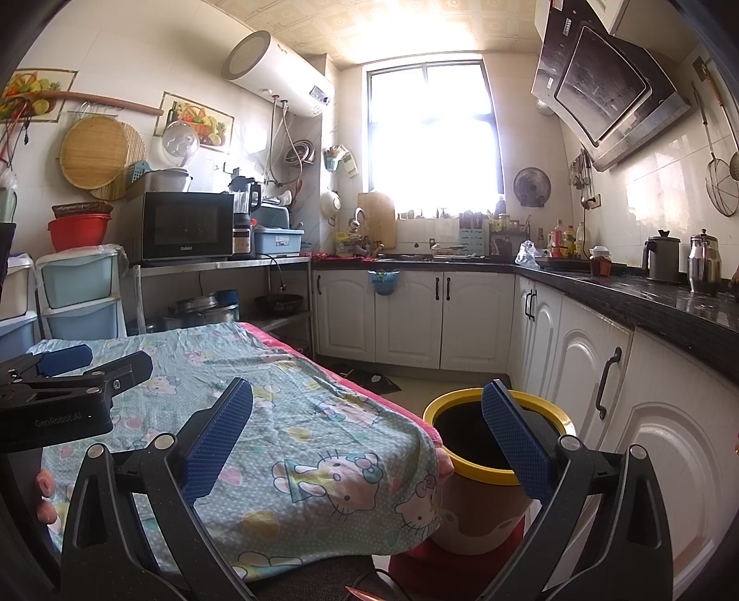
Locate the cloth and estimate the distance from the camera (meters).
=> 277,430, 0.3 m
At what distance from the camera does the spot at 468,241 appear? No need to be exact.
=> 2.0 m
